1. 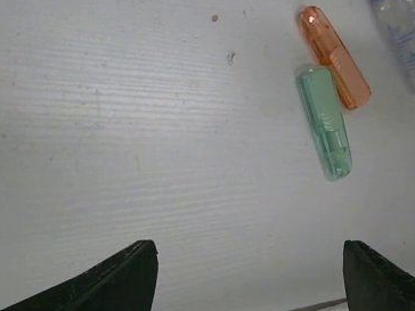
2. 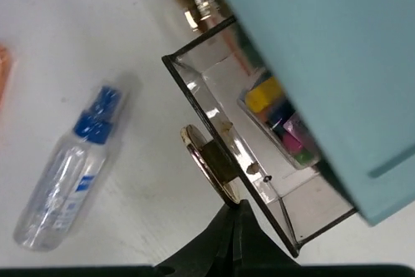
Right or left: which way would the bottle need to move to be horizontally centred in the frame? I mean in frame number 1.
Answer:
left
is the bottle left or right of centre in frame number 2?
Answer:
left
